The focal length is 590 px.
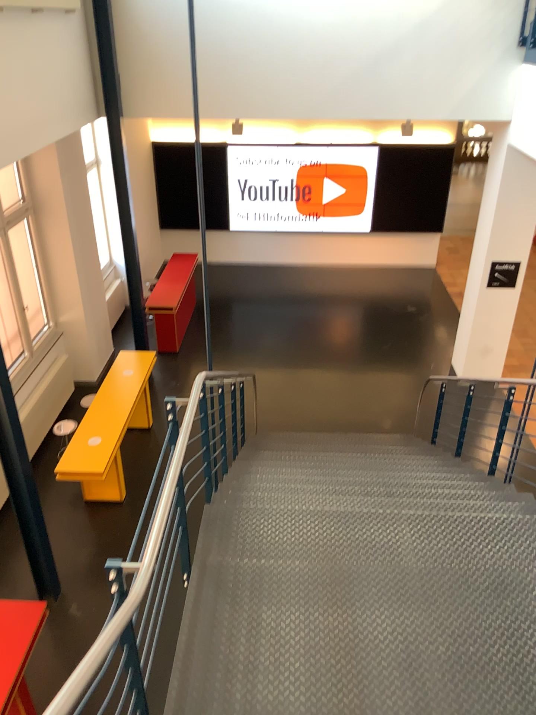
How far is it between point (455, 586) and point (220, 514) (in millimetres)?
1329

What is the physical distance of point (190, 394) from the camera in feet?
8.67

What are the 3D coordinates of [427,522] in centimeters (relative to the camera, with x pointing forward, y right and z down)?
(333, 90, 97)

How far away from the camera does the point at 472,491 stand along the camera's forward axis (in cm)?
403

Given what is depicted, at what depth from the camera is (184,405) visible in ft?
8.54

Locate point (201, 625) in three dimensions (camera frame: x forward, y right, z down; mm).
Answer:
(2752, -306, 1282)

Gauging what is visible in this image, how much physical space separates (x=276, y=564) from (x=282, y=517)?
1.40 feet

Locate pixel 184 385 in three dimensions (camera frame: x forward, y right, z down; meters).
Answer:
(2.70, -0.38, 0.16)

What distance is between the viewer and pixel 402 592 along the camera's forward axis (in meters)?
2.91

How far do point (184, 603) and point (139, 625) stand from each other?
66 cm

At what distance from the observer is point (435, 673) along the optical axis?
2.55 metres

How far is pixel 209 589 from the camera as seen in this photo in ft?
9.60

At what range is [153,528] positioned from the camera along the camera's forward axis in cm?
206

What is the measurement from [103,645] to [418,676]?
1716mm

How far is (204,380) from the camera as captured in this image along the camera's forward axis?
2.84 metres

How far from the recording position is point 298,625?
2.75m
